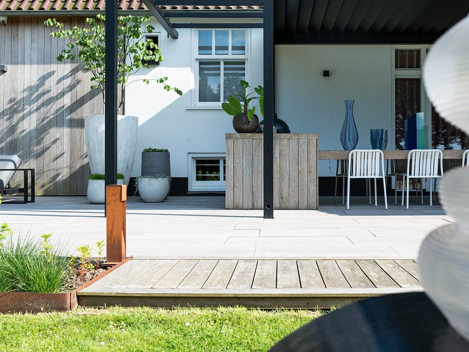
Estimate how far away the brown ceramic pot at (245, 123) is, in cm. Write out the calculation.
Opposite edges: (232, 122), (258, 122)
Physical size ≈ 34.2 cm
Size in the image = 258 − 232 = 26 px
Focal length ≈ 440 px
Distance from the camera = focal length × physical size / size in the image = 440 × 34.2 / 26 = 578.8 cm
